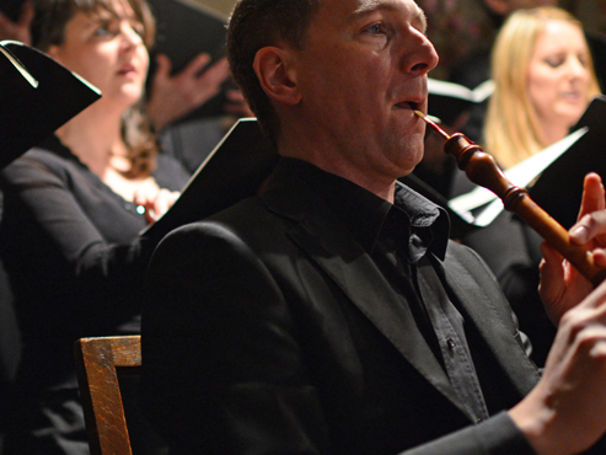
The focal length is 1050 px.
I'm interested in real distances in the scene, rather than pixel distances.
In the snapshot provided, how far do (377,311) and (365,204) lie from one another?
7.9 inches

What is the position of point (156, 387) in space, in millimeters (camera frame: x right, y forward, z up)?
(-187, 1340, -205)

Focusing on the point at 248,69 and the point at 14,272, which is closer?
the point at 248,69

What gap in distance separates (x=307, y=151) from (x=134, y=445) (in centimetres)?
56

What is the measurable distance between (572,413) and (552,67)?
2140 mm

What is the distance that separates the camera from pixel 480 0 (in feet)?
14.8

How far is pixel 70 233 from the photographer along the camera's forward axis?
2.16 m

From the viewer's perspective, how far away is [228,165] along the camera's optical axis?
6.03 ft

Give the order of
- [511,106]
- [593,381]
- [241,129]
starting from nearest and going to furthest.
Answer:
1. [593,381]
2. [241,129]
3. [511,106]

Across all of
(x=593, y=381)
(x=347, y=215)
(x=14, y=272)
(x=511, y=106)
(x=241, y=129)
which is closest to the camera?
(x=593, y=381)

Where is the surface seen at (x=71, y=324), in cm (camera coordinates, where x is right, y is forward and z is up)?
(-47, 211, -20)

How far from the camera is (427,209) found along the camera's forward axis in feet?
5.38

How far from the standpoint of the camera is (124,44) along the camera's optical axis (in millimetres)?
2492

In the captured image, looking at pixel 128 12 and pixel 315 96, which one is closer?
pixel 315 96

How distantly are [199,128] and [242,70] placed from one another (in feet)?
5.18

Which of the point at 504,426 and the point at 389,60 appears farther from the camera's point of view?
the point at 389,60

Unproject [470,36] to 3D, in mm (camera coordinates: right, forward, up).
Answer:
(731, 4689, 843)

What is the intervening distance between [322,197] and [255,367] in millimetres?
358

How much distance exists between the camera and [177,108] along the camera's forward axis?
10.1 ft

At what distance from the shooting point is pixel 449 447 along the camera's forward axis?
3.91 ft

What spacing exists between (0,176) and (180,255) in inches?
40.9

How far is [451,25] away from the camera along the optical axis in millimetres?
4670

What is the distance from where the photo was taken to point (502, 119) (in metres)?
3.16
